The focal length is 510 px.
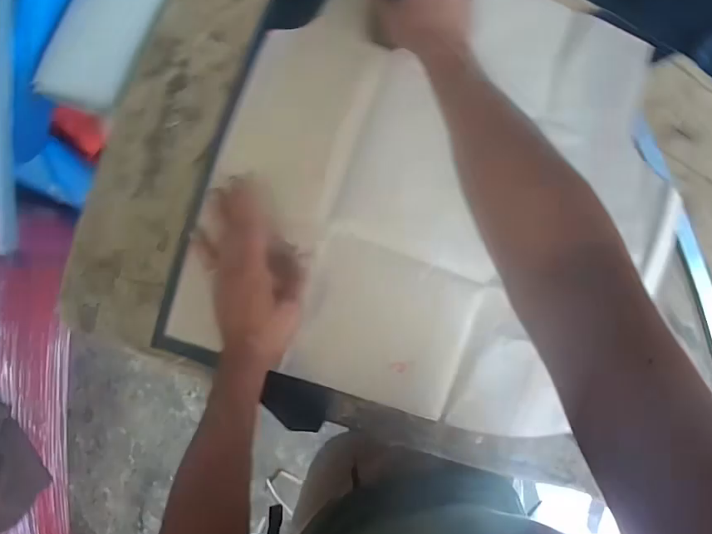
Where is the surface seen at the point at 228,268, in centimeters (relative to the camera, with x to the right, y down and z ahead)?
(-12.0, 0.0, 47.1)

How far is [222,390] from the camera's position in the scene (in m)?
0.437

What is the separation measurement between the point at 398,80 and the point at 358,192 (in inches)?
5.09

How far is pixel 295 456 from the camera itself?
1.425m

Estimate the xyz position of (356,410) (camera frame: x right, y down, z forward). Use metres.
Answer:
(0.000, 0.151, 0.524)

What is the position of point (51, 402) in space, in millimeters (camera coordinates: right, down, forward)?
(-877, 358, 1236)

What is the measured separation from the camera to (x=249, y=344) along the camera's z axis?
447 mm

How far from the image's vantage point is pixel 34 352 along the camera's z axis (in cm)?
112.8

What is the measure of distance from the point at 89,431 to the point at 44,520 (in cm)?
34.4

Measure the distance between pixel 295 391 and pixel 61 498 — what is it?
132.3 cm

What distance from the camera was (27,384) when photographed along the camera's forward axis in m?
1.087

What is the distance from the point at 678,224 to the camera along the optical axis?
1.751ft

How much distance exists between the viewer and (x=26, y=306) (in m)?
1.063

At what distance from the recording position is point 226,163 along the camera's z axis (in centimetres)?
50.8

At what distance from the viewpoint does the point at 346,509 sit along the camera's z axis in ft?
1.817
